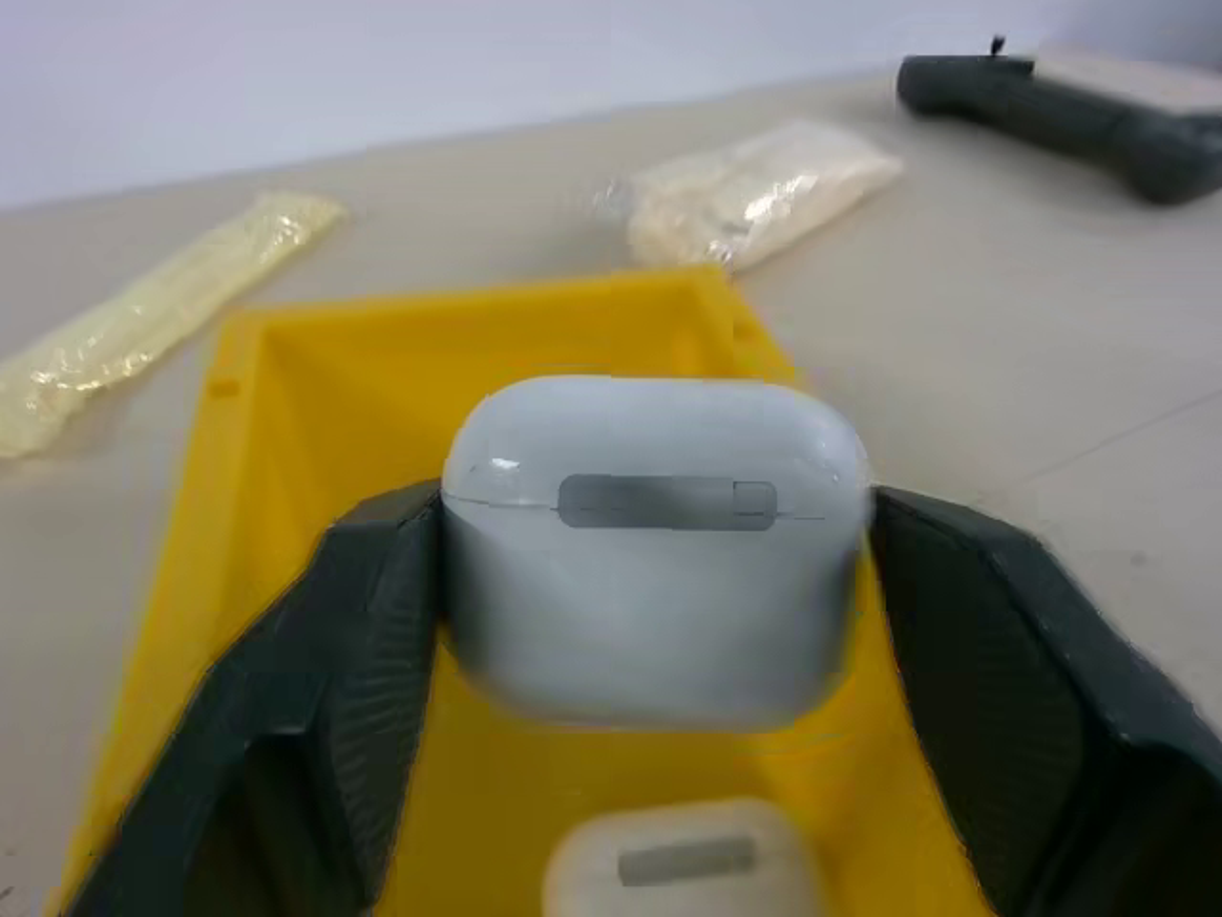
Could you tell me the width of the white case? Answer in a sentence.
For the white case, the width is 0.048 metres.
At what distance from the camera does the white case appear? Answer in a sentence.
The white case appears at a camera distance of 0.085 metres.
